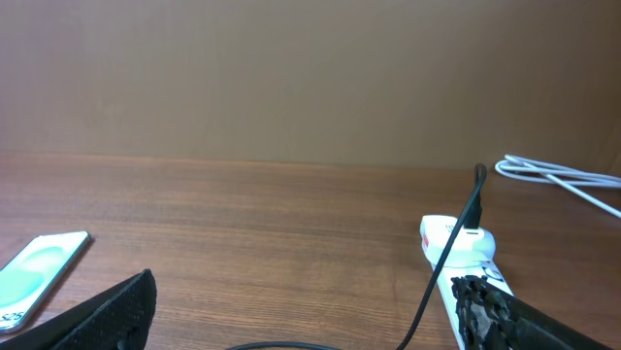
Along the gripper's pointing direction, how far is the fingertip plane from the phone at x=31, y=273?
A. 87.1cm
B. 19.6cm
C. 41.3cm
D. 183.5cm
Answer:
B
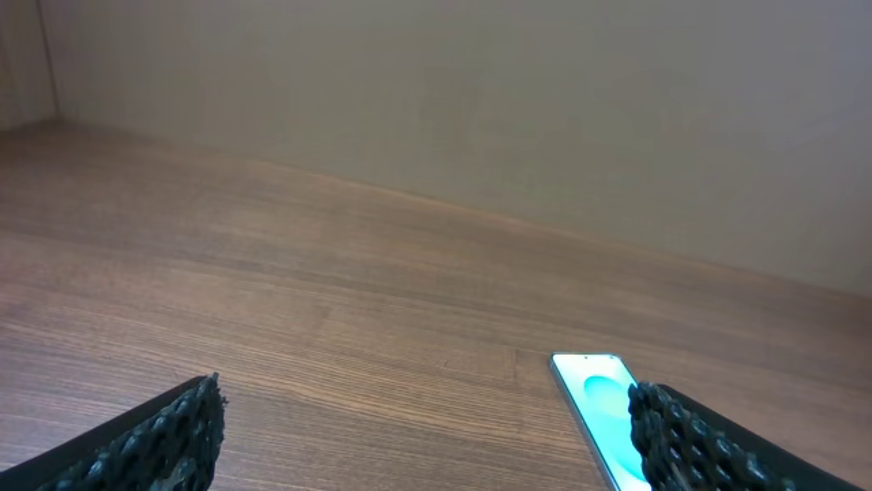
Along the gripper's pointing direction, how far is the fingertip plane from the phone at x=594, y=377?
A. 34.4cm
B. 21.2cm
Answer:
B
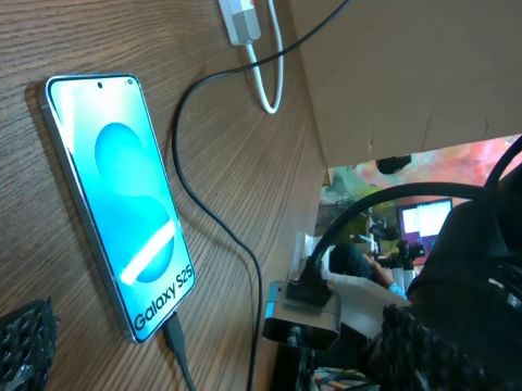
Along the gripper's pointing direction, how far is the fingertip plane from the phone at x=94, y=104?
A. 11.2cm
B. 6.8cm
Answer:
A
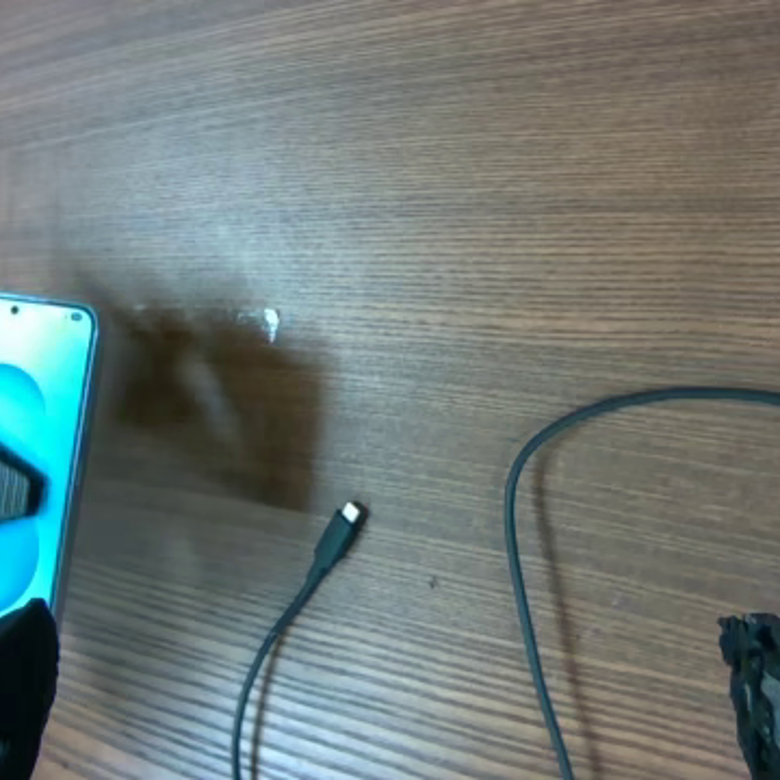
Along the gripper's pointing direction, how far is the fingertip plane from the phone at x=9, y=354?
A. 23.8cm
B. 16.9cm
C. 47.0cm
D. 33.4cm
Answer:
B
